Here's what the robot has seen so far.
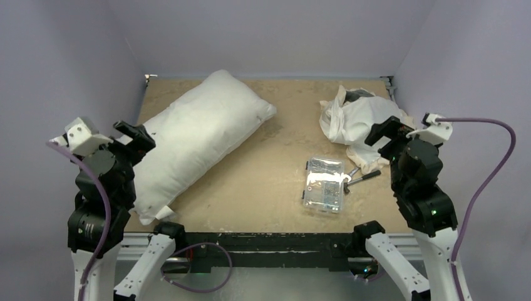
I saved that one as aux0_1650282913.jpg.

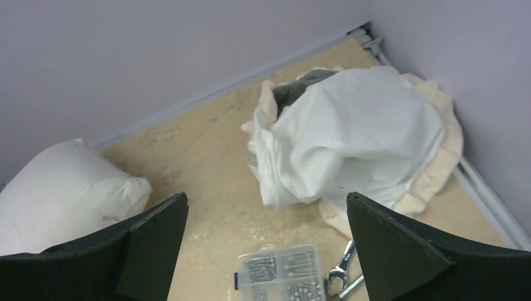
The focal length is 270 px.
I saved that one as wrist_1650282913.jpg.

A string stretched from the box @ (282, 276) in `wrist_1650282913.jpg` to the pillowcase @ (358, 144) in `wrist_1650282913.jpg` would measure 24 centimeters.
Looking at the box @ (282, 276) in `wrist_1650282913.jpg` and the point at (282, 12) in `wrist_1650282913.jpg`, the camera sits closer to the box @ (282, 276) in `wrist_1650282913.jpg`.
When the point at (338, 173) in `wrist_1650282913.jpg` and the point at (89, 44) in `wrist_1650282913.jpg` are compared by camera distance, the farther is the point at (89, 44) in `wrist_1650282913.jpg`.
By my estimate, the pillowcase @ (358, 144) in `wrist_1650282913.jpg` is 41 centimeters from the camera.
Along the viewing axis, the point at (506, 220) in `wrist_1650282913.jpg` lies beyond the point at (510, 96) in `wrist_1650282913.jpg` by 6 centimeters.
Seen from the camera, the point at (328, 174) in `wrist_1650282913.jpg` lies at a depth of 41 centimeters.
